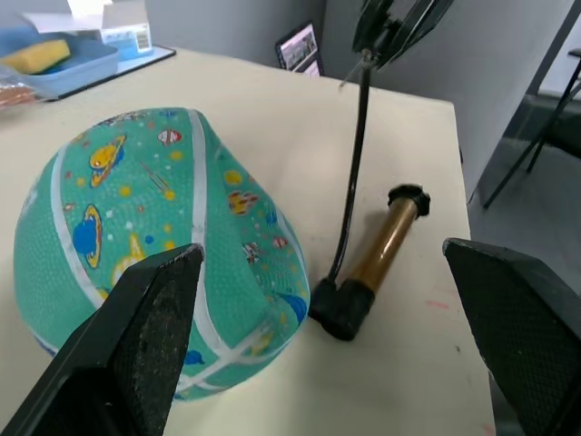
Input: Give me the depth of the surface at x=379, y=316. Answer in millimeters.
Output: From the lens, the surface at x=379, y=316 is about 288mm away.
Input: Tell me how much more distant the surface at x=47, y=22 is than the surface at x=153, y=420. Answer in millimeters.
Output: The surface at x=47, y=22 sits deeper in the scene than the surface at x=153, y=420, by 500mm.
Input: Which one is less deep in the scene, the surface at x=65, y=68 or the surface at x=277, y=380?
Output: Measured from the camera, the closer of the surface at x=65, y=68 and the surface at x=277, y=380 is the surface at x=277, y=380.
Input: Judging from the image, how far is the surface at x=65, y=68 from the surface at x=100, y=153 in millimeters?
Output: The surface at x=65, y=68 and the surface at x=100, y=153 sit about 524mm from each other.
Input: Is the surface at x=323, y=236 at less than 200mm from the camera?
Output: No.
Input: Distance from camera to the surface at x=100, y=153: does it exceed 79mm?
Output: Yes.
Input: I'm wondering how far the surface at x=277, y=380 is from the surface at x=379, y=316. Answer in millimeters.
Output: In the real scene, the surface at x=379, y=316 and the surface at x=277, y=380 are separated by 98mm, point to point.
